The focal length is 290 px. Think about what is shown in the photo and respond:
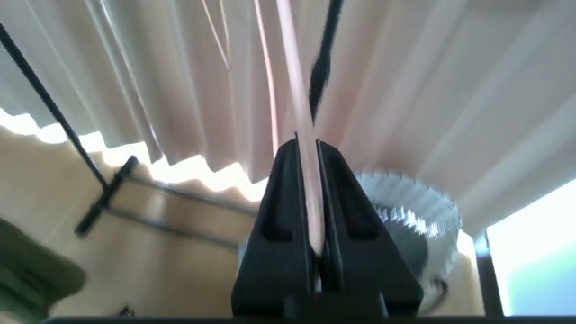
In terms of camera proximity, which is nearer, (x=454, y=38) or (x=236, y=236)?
(x=454, y=38)

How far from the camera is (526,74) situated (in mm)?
684

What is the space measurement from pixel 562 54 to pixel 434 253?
1.808 ft

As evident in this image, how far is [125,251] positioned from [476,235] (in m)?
1.24

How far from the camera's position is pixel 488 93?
0.74 metres

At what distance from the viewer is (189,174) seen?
1165mm

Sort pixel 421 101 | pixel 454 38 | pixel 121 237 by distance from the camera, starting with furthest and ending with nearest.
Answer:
pixel 121 237
pixel 421 101
pixel 454 38

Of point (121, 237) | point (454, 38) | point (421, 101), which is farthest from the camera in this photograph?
point (121, 237)

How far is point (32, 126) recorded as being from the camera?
3.559 ft

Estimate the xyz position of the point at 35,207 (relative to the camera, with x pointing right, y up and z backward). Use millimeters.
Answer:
(-905, -155, -1040)

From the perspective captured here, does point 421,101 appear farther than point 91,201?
No

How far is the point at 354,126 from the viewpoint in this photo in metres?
0.88

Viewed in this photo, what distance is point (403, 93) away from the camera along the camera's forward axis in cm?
76.5

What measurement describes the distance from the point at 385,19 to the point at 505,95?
40.0 centimetres

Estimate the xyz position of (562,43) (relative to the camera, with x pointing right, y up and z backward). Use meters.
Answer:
(0.591, 0.259, -0.617)

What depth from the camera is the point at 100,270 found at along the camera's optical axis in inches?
37.61

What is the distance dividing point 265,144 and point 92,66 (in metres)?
0.54

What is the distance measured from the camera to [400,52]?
2.197ft

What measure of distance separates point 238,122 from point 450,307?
0.94 meters

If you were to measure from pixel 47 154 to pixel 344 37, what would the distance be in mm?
1223

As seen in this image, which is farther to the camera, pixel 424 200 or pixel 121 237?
pixel 121 237

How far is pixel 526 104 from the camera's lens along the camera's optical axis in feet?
2.47

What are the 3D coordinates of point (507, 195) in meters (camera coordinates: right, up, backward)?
(0.704, -0.100, -0.920)
